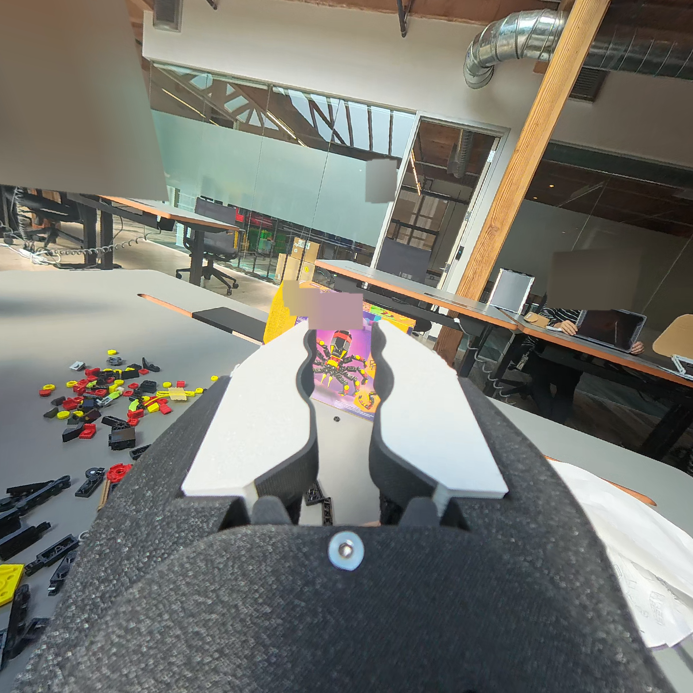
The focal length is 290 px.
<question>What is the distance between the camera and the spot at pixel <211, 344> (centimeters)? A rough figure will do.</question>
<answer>about 47 centimeters</answer>
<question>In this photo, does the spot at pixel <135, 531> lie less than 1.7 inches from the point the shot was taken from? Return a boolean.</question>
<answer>false</answer>
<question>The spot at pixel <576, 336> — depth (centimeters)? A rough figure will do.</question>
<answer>about 179 centimeters</answer>
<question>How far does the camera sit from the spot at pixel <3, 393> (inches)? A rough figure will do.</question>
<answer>about 10 inches</answer>
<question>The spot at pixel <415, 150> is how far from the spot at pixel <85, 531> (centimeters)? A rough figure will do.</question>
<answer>about 426 centimeters</answer>
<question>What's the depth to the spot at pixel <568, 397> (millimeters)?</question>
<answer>about 2064 millimeters</answer>
